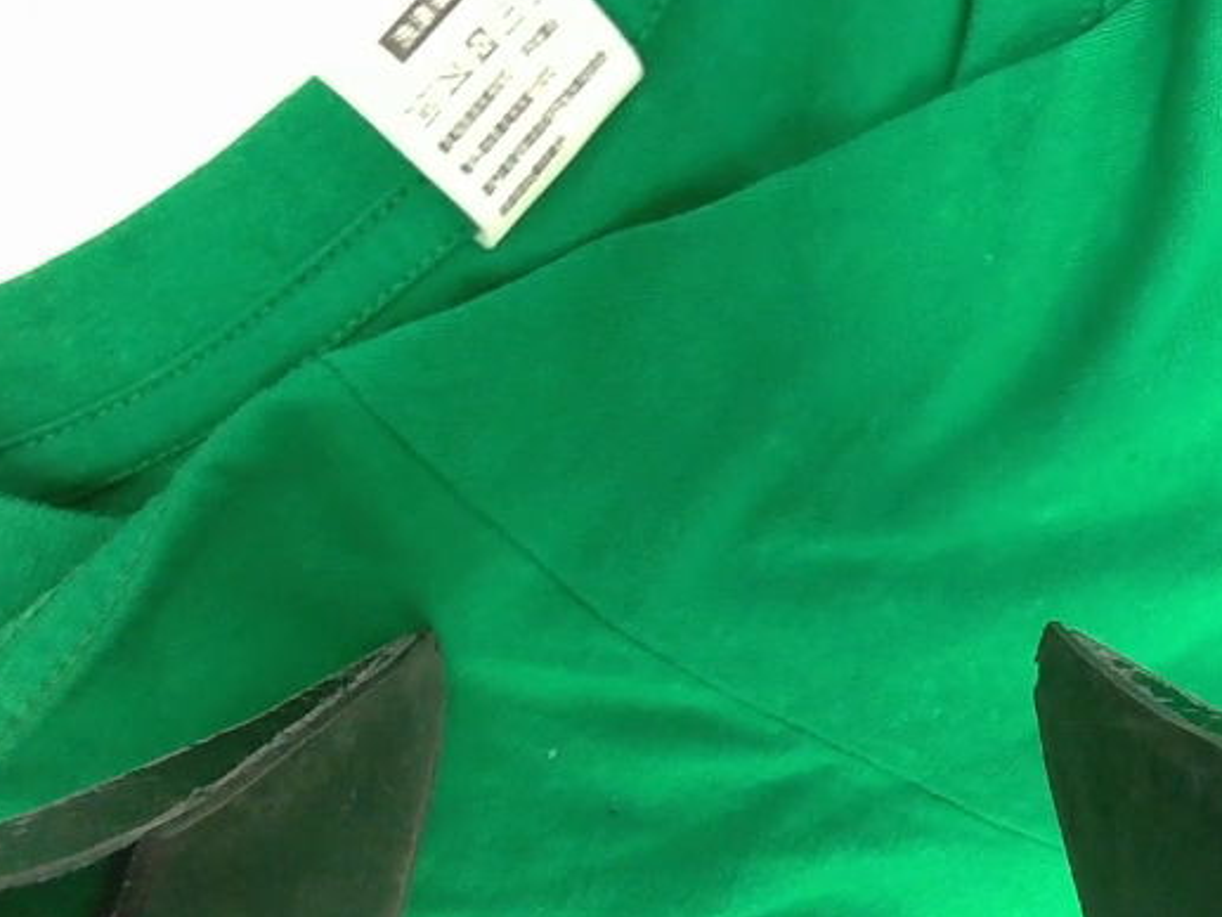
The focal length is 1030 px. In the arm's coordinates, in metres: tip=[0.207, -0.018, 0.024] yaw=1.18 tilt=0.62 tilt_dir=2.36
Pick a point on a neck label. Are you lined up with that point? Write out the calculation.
Neck label: pixel (495, 83)
Spot straight below the gripper: (721, 628)
Error right in the picture ≈ -0.028 m
Error up in the picture ≈ 0.077 m
Picture right, in the arm's axes = (cos(yaw), sin(yaw)) = (cos(1.18), sin(1.18)) = (0.381, 0.925)
Picture up, in the arm's axes = (-sin(yaw), cos(yaw)) = (-0.925, 0.381)
Move = error right * picture right + error up * picture up = -0.028 * (0.381, 0.925) + 0.077 * (-0.925, 0.381) = (-0.082, 0.003) m
Goal = tip + move = (0.207, -0.018) + (-0.082, 0.003) = (0.125, -0.015) m
Distance to move = sqrt((-0.082)^2 + 0.003^2) = 0.082 m
Lined up (within 0.02 m)? 0.082 >= 0.02, so no
